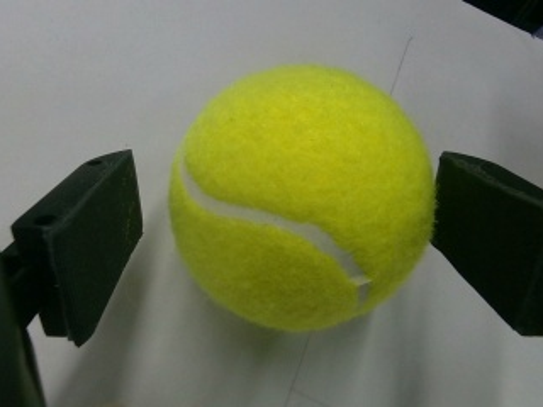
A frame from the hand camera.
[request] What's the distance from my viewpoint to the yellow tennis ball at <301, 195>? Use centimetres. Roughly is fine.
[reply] 7
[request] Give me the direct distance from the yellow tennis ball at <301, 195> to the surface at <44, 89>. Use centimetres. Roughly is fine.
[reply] 11
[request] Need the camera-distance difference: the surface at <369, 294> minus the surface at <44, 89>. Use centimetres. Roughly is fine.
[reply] -5
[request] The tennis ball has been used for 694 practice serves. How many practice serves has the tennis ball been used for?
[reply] The tennis ball has been used for 694 practice serves.
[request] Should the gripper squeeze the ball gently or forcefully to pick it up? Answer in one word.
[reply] Gently
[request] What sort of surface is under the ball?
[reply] It is a plain, whitish surface with a few thin dark lines on it.
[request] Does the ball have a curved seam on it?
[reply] Yes, a curved seam is visible.
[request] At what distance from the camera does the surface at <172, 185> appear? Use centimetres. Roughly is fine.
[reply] 8
